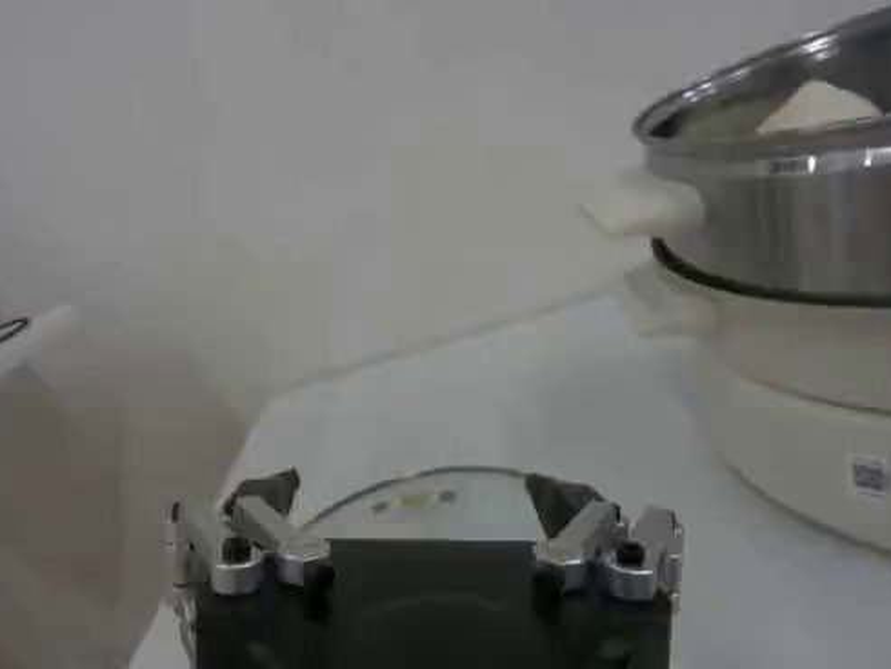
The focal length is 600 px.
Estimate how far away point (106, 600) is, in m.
0.984
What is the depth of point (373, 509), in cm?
46.0
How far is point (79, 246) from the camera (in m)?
0.720
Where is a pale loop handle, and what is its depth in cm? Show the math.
Position in the image: (648, 206)
Endpoints: (580, 207), (700, 198)
Span in the image = √((700 - 580)² + (207 - 198)²) = 120 px
Actual span ≈ 6.3 cm
Distance = focal length · actual span / span in the image = 600 · 6.3 / 120 = 31.5 cm
